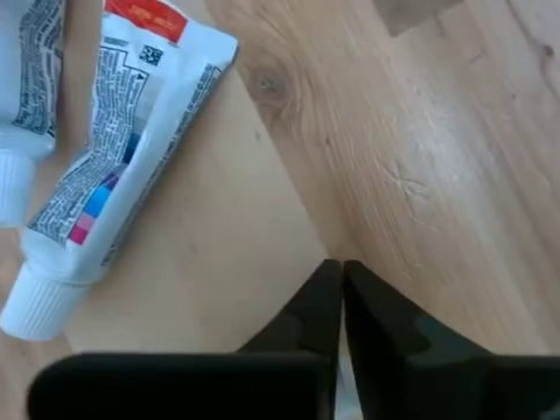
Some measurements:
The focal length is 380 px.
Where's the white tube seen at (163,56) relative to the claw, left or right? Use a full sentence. To grasp the white tube seen at (163,56), the jaws have to slide left.
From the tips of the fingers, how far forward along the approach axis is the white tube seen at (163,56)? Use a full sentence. The along-axis distance from the fingertips to the white tube seen at (163,56) works out to 0.7 centimeters.
